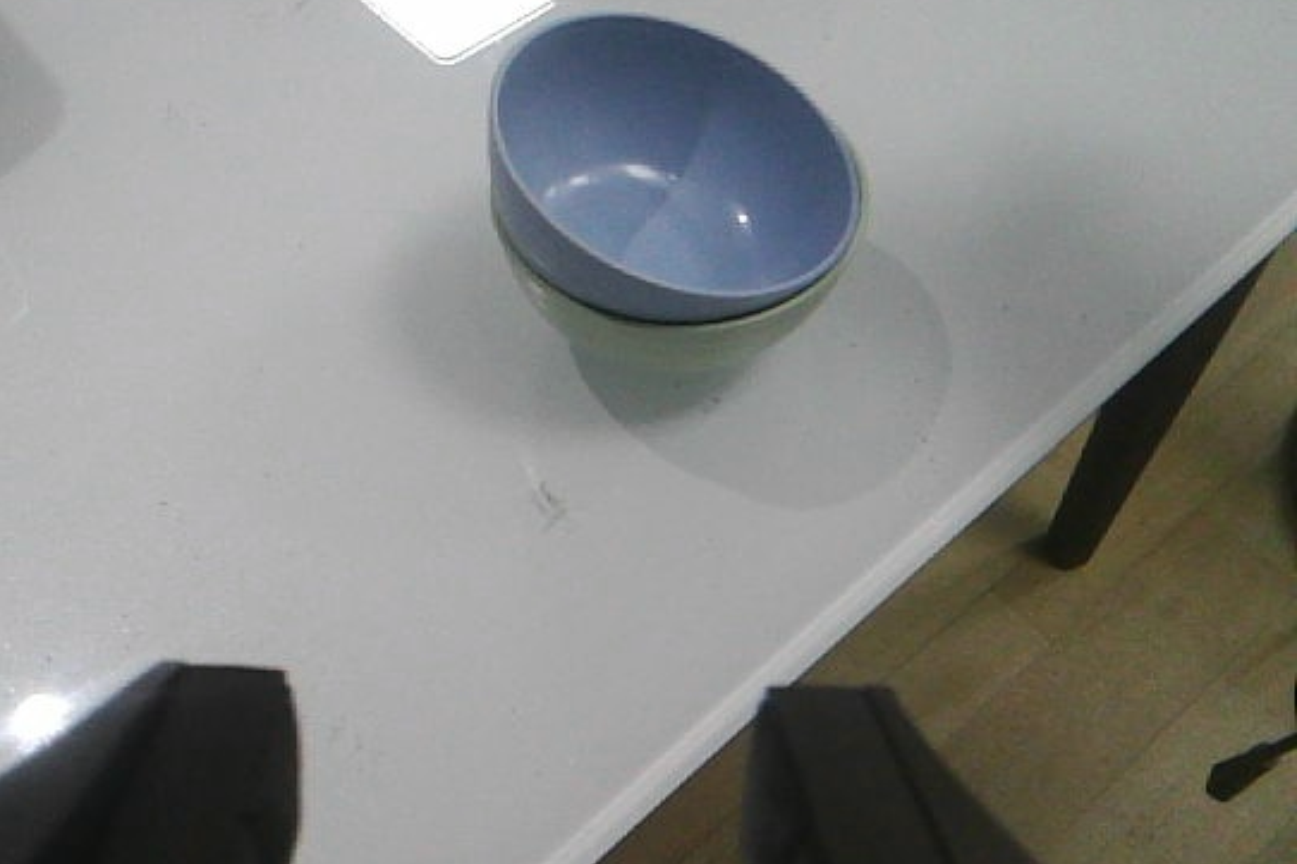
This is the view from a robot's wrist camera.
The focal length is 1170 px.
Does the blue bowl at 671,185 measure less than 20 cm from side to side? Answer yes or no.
yes
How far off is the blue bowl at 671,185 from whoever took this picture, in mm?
roughly 464 mm
